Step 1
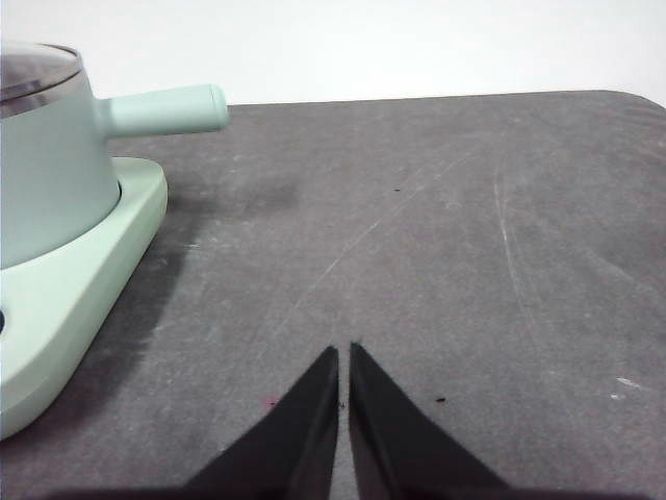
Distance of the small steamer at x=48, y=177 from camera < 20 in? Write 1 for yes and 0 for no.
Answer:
1
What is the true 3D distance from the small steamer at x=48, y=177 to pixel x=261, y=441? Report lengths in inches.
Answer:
roughly 9.9 in
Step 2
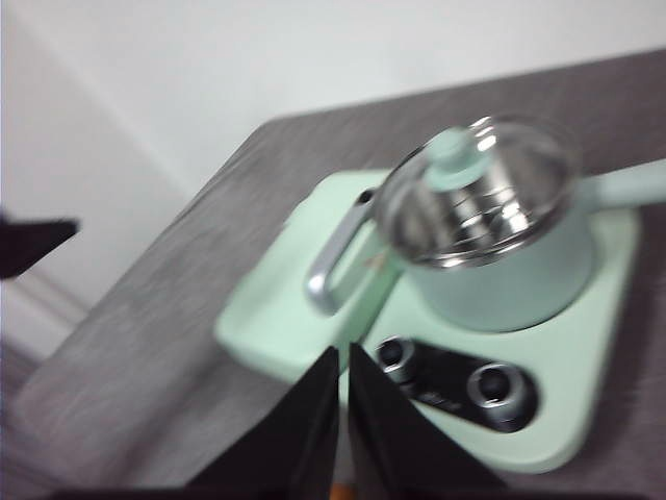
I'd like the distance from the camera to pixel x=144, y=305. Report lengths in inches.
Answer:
It's about 30.8 in away.
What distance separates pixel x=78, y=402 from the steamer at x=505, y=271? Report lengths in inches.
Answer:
Estimated: 25.4 in.
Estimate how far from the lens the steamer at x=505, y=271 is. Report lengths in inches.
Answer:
Somewhere near 12.5 in.
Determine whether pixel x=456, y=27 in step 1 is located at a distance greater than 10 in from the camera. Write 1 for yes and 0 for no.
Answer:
1
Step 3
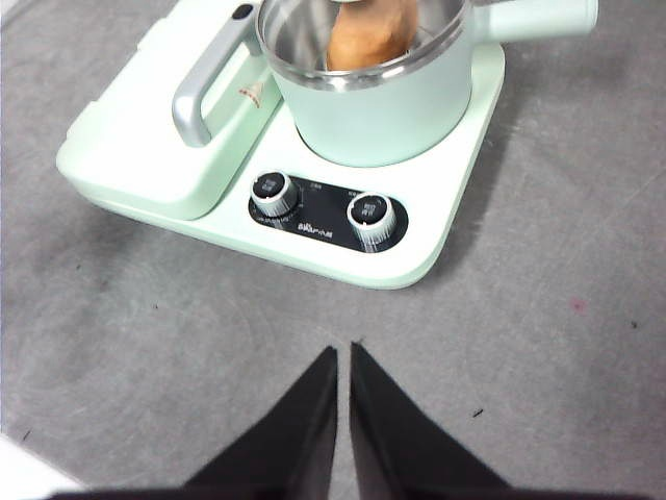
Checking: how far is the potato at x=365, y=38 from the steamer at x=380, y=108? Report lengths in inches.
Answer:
Around 2.2 in.
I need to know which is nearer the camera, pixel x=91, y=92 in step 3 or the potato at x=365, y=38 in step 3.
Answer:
The potato at x=365, y=38 in step 3 is closer.
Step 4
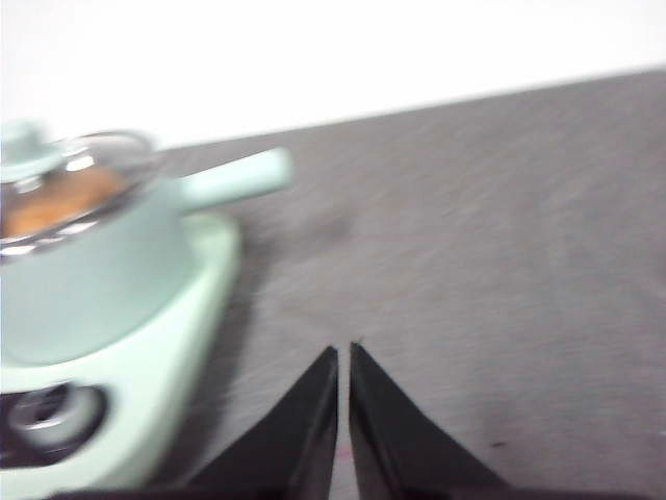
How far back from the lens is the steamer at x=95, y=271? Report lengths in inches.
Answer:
Around 11.2 in.
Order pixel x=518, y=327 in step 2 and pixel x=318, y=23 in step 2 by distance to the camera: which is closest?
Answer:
That would be pixel x=518, y=327 in step 2.
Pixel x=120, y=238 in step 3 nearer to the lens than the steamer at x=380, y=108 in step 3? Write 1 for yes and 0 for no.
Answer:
0
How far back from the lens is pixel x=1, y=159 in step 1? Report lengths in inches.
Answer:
That's 9.6 in.
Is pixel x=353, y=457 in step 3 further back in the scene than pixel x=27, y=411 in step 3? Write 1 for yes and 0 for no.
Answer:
0
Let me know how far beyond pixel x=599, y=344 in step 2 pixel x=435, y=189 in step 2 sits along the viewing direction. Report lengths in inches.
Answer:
Just about 2.5 in.
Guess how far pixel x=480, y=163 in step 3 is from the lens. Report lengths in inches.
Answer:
16.6 in, roughly.
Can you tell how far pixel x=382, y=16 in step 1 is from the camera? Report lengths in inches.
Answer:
Depth: 25.4 in.
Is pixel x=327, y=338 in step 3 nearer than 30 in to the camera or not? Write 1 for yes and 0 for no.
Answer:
1
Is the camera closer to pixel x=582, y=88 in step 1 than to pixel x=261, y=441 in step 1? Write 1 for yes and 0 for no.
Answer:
0
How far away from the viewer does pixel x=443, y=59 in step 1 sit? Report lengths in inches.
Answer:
26.8 in from the camera.
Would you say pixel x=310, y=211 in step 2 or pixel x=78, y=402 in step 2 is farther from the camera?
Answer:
Pixel x=78, y=402 in step 2.
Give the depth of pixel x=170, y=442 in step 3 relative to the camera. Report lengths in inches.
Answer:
That's 14.1 in.
